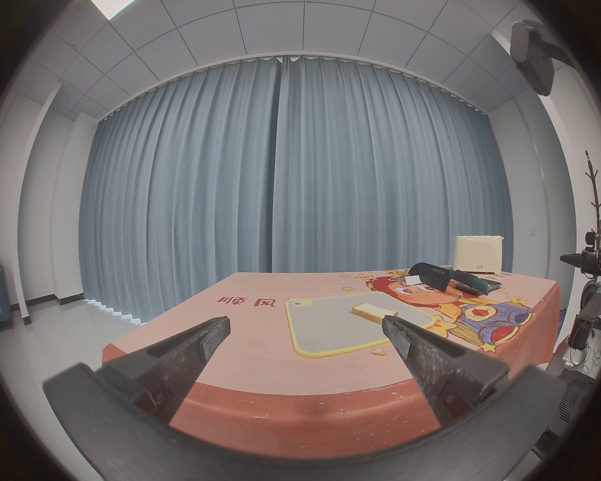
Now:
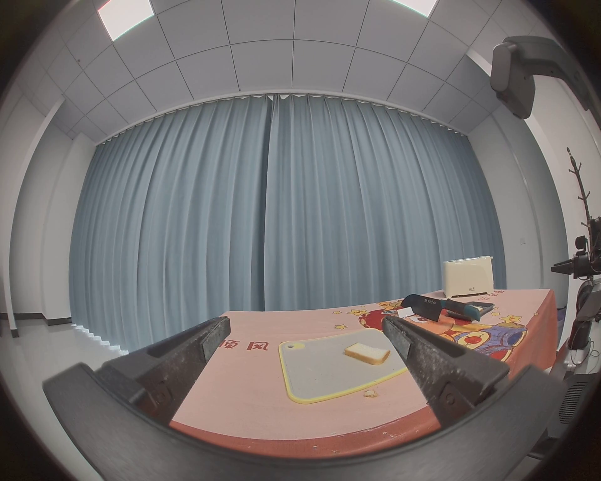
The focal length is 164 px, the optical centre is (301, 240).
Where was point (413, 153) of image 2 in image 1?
[430, 125]
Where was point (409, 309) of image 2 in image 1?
[417, 277]
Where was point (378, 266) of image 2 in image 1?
[386, 236]
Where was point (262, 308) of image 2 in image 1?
[270, 270]
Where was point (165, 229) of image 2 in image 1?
[173, 197]
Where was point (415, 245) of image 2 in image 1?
[426, 219]
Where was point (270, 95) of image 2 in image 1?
[280, 57]
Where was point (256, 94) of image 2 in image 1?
[264, 57]
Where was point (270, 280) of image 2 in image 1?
[278, 245]
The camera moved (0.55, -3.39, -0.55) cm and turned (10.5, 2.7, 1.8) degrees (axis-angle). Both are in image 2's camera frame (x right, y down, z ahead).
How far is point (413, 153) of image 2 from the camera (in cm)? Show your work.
Same point in image 1: (430, 125)
Lens distortion: too large to triangulate
Estimated depth ≈ 149.0 cm
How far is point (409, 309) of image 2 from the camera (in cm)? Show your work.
Same point in image 1: (417, 277)
Lens distortion: too large to triangulate
Estimated depth ≈ 45.4 cm
